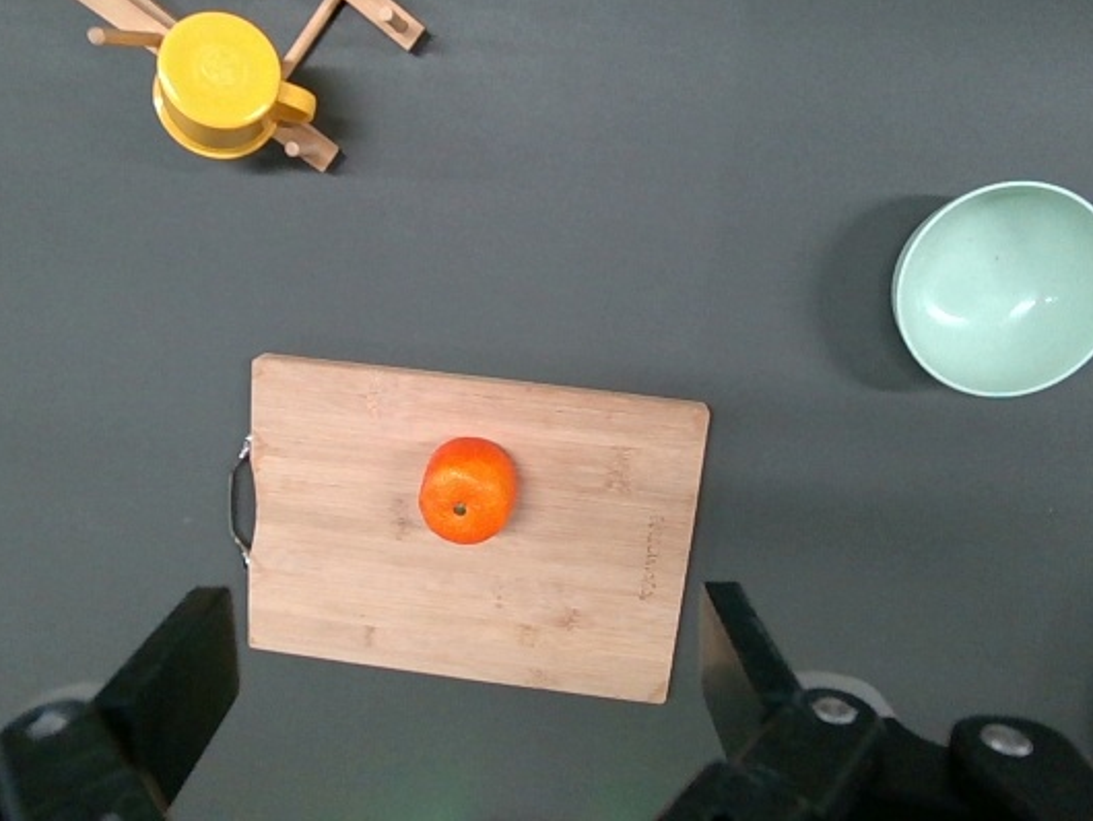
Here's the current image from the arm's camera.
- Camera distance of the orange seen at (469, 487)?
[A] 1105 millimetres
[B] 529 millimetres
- [B] 529 millimetres
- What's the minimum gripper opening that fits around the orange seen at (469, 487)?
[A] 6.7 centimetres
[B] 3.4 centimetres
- [A] 6.7 centimetres
